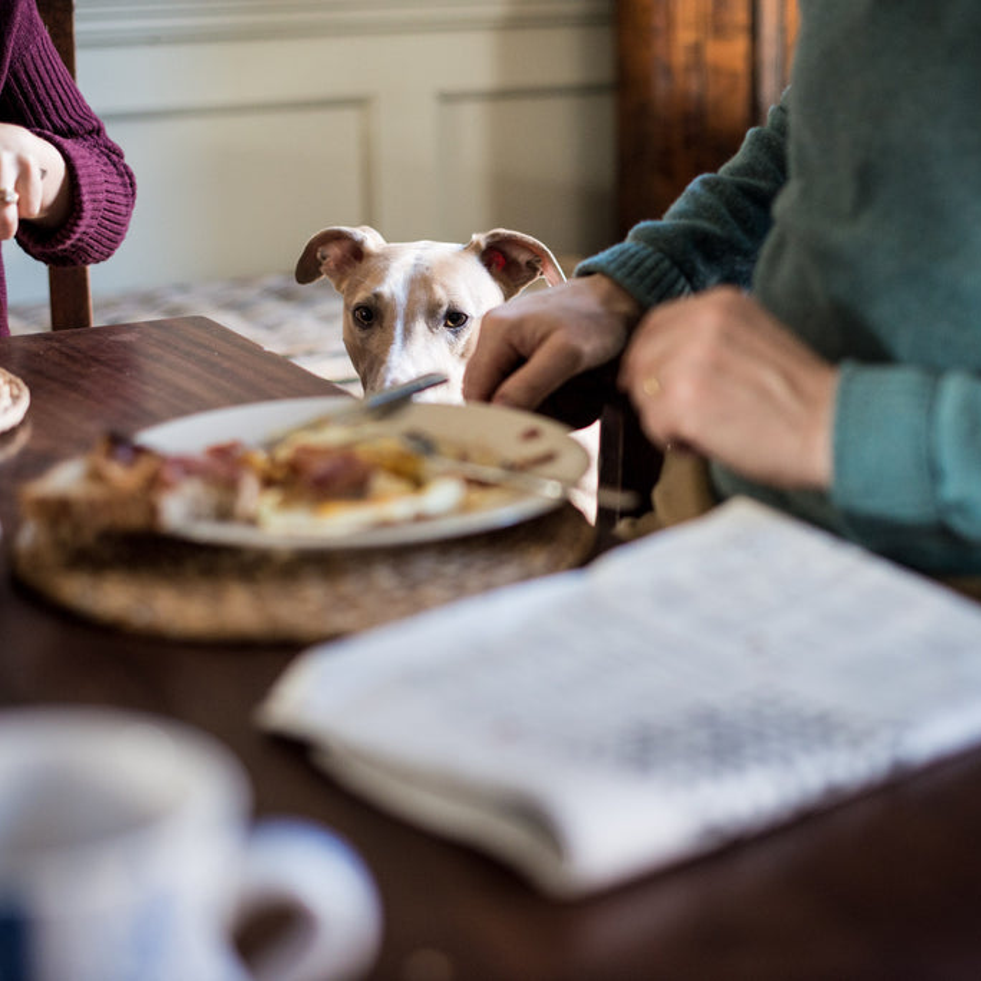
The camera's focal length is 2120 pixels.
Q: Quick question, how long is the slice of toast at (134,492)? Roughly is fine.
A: around 13 cm
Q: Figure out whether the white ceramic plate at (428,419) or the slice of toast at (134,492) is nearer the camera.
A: the slice of toast
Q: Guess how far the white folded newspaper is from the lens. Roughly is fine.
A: around 93 cm
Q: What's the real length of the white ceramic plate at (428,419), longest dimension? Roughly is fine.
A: around 28 cm
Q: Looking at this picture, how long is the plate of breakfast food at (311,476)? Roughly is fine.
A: around 31 cm
